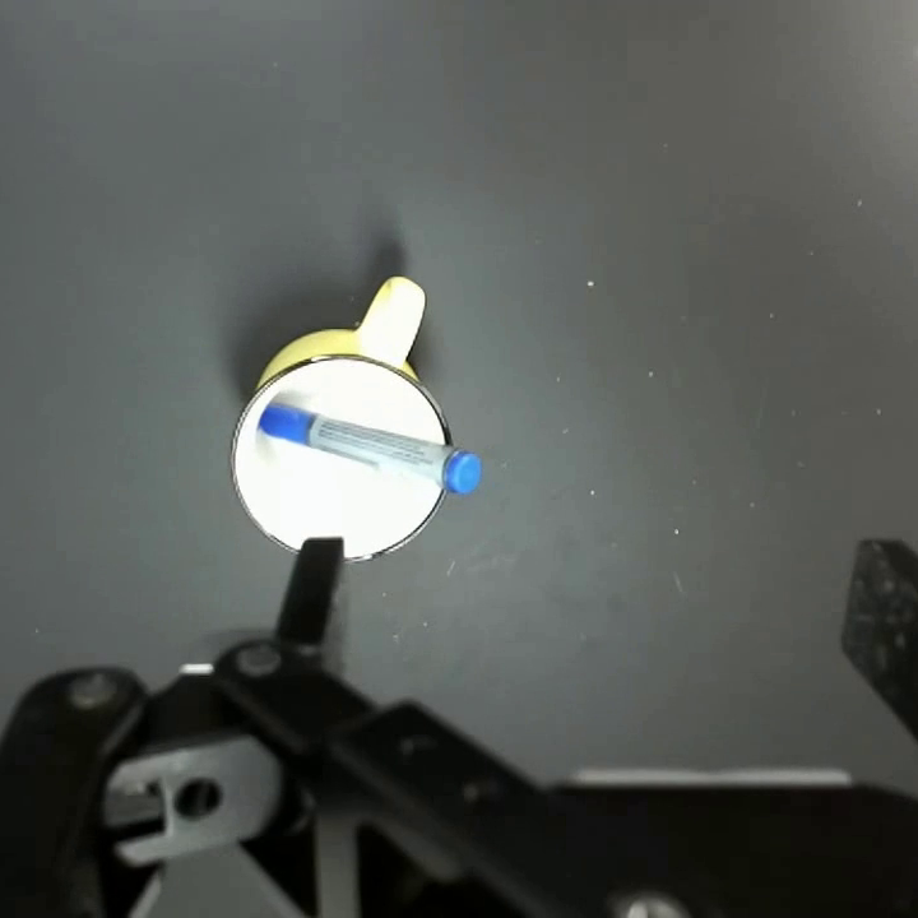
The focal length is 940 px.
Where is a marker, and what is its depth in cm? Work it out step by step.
Location: (386, 450)
Endpoints: (264, 410), (479, 478)
Size in pixels = √((479 - 264)² + (478 - 410)²) = 225 px
Real size ≈ 9.8 cm
Distance = focal length · real size / size in pixels = 940 · 9.8 / 225 = 40.9 cm
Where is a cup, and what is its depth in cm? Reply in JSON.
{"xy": [341, 374], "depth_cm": 39.1}
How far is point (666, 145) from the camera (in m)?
0.459
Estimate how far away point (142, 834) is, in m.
0.112
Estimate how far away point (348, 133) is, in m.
0.440
